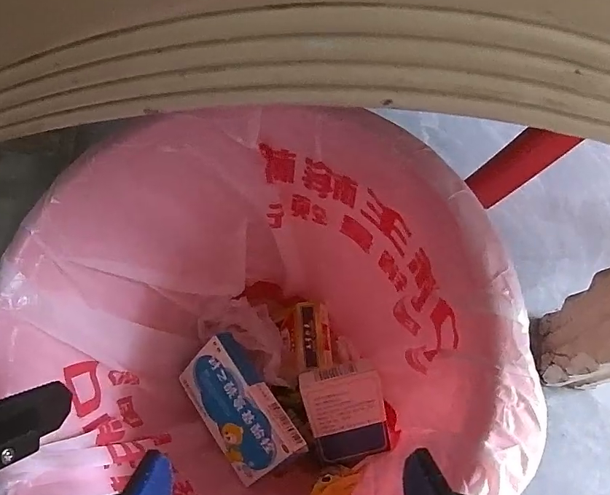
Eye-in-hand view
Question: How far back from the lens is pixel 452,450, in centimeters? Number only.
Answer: 15.6

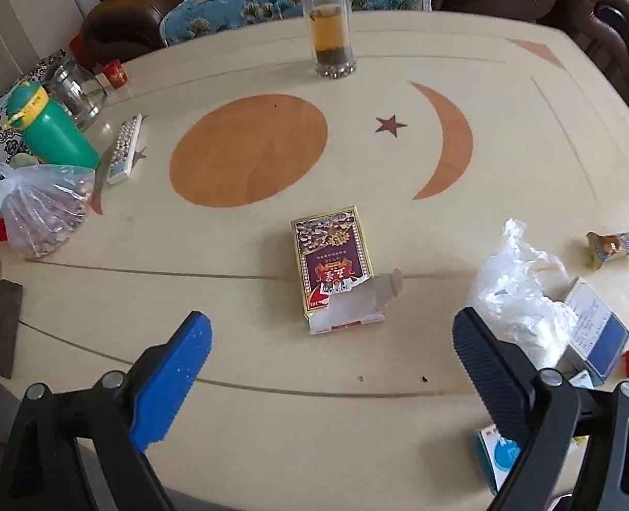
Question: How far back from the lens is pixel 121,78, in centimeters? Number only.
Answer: 53.1

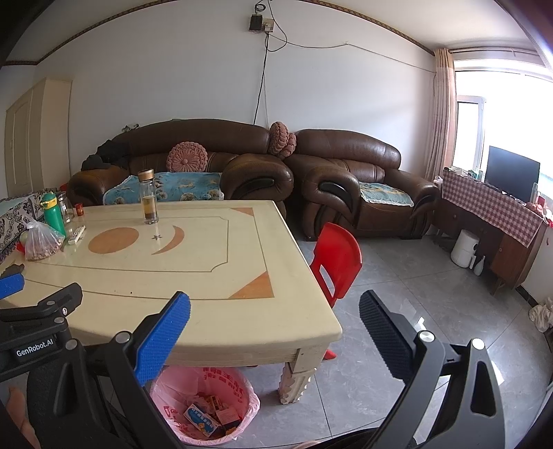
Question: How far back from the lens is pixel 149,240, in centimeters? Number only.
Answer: 61.3

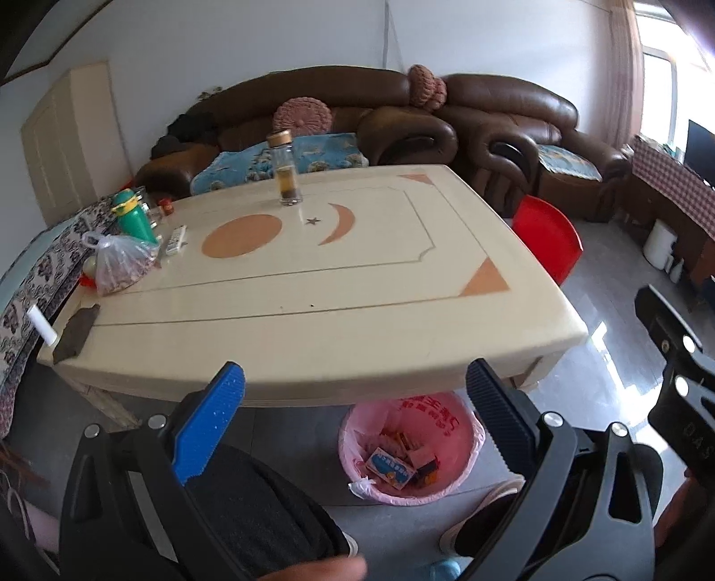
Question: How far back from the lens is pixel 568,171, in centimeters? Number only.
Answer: 119.5

